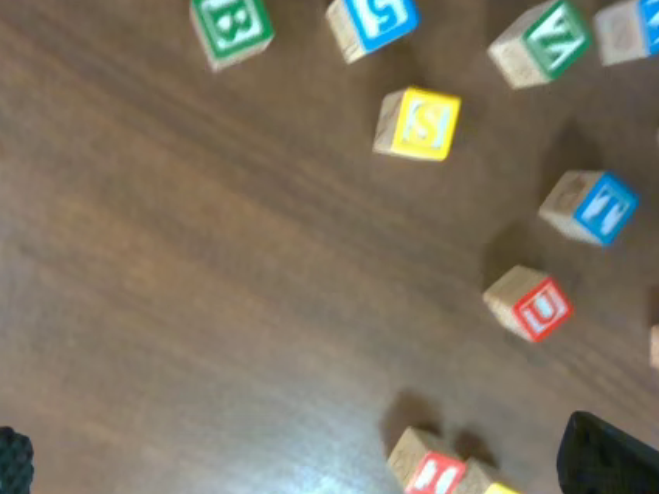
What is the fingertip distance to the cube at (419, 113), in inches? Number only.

8.1

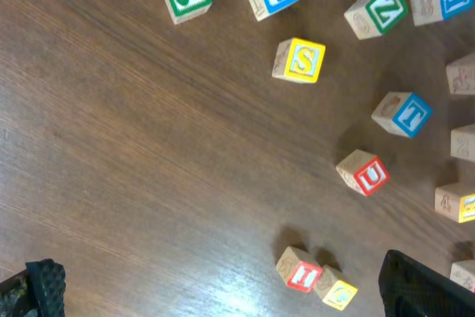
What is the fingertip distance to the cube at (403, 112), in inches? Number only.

10.3

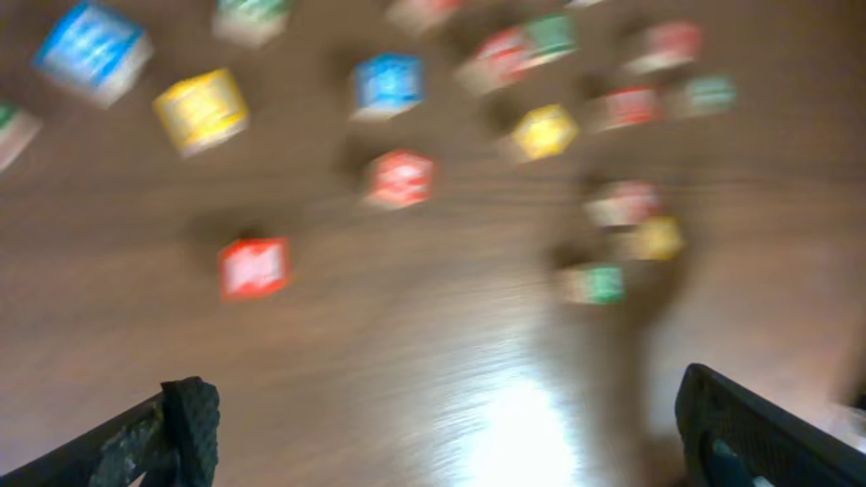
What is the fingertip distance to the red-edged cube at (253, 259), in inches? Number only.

9.3

